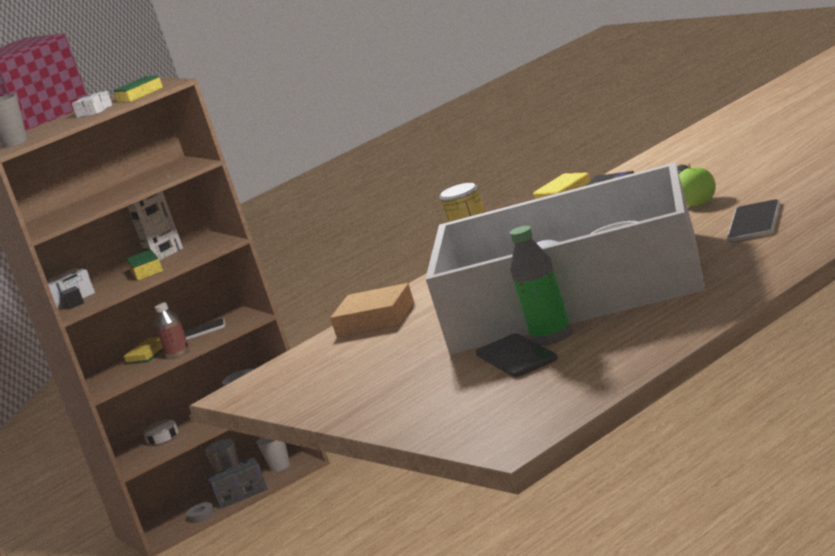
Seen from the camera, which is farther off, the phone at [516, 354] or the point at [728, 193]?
The point at [728, 193].
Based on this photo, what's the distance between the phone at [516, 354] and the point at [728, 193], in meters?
About 0.62m.
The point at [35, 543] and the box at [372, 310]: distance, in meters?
About 2.35m.
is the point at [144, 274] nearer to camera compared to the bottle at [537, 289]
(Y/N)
N.
